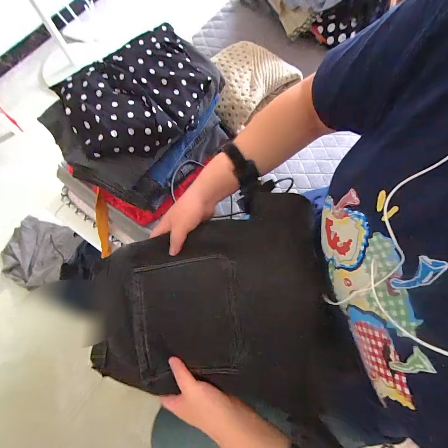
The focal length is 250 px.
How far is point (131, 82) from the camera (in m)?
0.406
